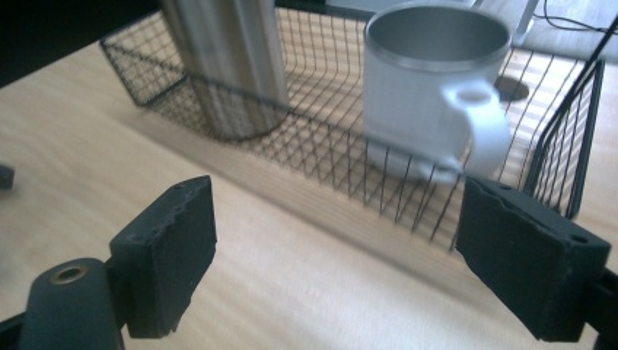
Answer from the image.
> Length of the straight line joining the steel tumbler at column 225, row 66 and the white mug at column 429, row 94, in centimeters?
15.2 cm
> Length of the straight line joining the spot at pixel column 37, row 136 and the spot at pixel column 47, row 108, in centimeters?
5.4 cm
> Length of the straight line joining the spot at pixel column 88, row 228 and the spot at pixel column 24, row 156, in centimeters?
14.6 cm
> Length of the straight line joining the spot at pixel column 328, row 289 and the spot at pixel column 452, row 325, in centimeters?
7.3 cm
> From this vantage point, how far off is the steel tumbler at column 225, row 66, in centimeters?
24.4 cm
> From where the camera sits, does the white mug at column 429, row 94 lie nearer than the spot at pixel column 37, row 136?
yes
